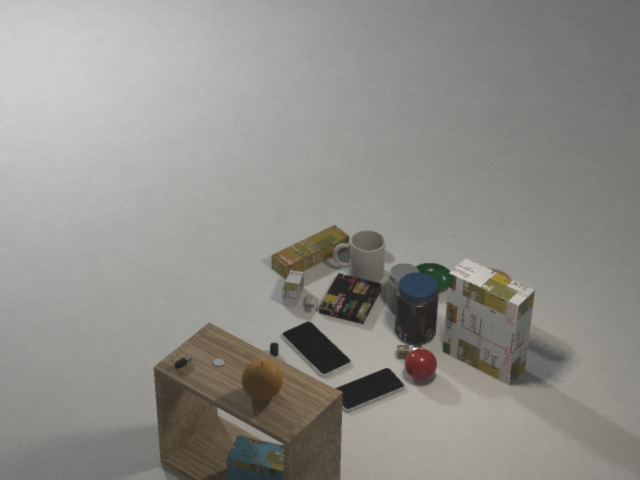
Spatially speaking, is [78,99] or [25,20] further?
[25,20]

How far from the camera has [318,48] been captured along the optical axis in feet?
13.660

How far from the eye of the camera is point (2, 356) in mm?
3191

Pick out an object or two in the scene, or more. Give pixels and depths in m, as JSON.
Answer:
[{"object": "phone", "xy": [370, 389], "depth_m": 3.115}, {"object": "jar", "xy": [416, 308], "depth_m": 3.168}]

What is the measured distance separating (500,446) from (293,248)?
27.40 inches

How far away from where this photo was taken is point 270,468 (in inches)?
111.42

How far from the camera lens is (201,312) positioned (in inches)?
130.19

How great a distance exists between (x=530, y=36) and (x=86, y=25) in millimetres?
1211

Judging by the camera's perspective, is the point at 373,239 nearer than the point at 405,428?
No

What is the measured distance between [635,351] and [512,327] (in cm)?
33.3

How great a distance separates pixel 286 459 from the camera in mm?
2695

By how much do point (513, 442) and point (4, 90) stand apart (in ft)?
5.625

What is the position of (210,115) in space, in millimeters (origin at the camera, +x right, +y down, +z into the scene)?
(-275, -313, 3903)

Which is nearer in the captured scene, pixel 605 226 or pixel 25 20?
pixel 605 226

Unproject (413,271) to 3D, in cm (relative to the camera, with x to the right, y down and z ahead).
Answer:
(19.7, 6.6, 327.2)

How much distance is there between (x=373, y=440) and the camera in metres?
3.014

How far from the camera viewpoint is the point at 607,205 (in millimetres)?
3624

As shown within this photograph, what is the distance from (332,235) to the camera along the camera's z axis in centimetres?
346.0
